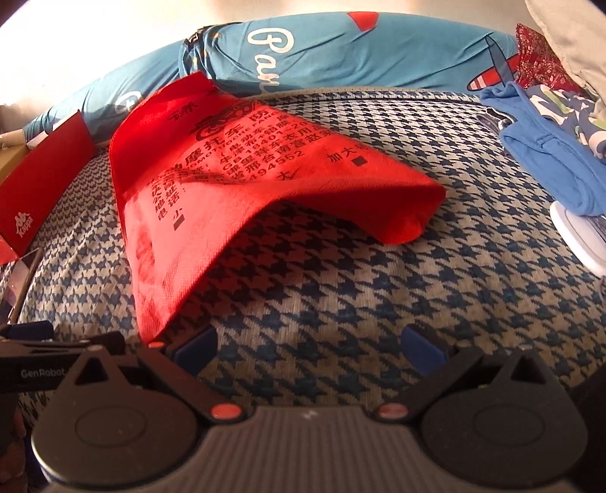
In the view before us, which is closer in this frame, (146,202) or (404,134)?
(146,202)

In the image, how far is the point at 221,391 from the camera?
0.487 feet

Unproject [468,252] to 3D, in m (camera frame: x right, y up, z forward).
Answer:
(0.119, 0.008, 0.188)

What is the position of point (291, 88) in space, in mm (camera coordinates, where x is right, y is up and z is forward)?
(-32, 314, 440)

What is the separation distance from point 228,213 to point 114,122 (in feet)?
1.822

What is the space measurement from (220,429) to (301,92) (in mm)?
499

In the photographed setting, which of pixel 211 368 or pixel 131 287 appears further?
pixel 131 287

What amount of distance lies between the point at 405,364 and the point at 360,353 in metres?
0.027

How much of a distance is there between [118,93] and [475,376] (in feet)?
2.301

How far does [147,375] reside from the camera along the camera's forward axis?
7.2 cm

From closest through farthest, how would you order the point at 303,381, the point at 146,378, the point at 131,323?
the point at 146,378 → the point at 303,381 → the point at 131,323

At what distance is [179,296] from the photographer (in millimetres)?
162

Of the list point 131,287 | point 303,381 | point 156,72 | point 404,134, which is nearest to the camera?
point 303,381

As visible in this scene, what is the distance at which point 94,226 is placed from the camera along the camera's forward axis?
0.936 ft

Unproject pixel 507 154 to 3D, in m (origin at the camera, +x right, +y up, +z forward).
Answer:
(0.251, 0.137, 0.274)

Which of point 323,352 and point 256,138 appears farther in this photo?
point 256,138

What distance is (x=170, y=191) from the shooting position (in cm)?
22.5

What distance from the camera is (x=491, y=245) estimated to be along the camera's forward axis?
0.623 ft

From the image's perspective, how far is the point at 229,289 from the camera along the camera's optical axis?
19.6cm

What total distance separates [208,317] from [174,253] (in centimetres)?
4.9

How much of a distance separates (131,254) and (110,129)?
0.475 m

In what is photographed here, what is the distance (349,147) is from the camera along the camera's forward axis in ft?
0.789

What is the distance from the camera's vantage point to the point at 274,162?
0.800ft
